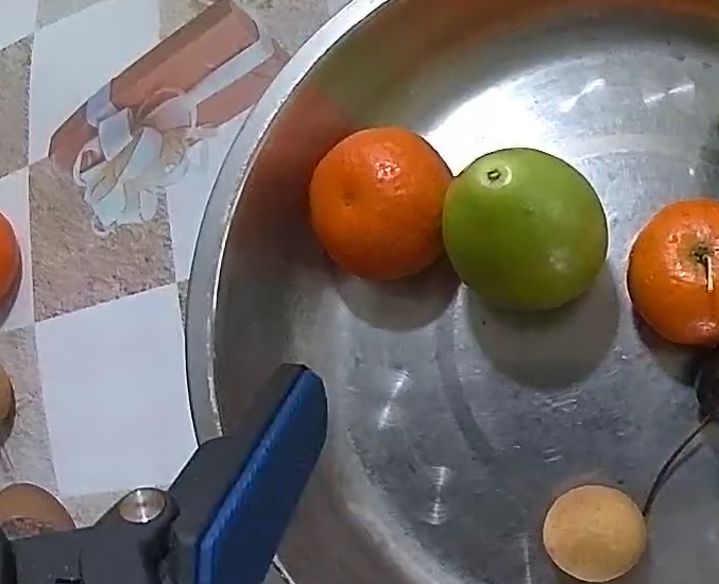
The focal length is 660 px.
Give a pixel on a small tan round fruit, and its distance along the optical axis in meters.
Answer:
(593, 533), 0.140 meters

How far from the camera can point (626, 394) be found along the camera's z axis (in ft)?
0.529

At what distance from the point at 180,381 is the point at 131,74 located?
11.1 centimetres

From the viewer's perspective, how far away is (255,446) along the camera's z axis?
0.313 feet

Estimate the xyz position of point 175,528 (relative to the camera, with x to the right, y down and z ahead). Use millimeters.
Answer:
(-25, 31, 80)

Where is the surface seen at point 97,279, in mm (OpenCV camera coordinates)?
(-91, -2, 212)

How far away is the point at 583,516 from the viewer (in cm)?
14.3

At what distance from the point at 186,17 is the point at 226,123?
51 millimetres

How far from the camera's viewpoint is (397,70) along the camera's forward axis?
0.176m

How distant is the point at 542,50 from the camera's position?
0.582 ft

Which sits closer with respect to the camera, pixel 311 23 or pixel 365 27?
pixel 365 27

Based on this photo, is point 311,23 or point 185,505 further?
point 311,23

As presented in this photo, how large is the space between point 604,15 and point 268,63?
0.110 metres

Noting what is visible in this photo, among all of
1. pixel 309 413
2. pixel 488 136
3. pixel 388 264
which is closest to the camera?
pixel 309 413

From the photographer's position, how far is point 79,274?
21.5 cm

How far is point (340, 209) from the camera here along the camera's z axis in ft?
0.520

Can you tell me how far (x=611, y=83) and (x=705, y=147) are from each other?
0.034 metres

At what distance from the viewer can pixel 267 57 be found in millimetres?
208
